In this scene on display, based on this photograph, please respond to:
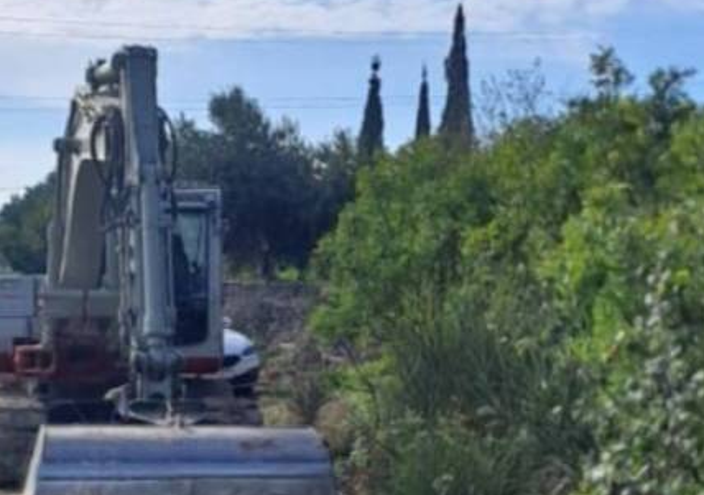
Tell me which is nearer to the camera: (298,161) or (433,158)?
(433,158)

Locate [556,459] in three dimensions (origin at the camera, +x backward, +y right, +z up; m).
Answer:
(-9.13, 1.01, -1.05)

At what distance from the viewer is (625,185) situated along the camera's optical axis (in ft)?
26.9

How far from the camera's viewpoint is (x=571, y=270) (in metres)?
8.16

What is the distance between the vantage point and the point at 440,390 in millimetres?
12084

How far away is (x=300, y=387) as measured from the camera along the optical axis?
1906 cm

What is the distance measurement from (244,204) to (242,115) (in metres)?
2.74

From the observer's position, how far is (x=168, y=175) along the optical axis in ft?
47.4

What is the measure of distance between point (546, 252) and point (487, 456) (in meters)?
1.38

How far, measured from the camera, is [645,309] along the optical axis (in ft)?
19.4

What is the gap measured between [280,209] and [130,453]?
2721cm

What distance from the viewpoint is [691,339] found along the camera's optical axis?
552 cm

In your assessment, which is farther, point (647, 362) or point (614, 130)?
point (614, 130)

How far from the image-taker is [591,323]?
846cm

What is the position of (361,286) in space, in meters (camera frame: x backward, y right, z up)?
(-15.42, 0.07, -0.33)

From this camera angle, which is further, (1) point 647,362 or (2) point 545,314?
(2) point 545,314

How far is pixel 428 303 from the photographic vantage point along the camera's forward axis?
42.4 ft

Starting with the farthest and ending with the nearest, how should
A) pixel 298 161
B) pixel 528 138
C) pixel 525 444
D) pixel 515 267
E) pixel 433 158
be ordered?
pixel 298 161
pixel 433 158
pixel 528 138
pixel 515 267
pixel 525 444

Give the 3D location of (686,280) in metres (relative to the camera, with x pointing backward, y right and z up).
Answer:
(-5.62, 0.99, -0.10)

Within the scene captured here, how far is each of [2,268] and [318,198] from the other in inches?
662

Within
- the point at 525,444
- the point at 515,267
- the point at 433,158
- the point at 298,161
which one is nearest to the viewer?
the point at 525,444

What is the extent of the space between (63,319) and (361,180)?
10.5 ft

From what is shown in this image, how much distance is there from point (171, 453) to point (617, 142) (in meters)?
3.92
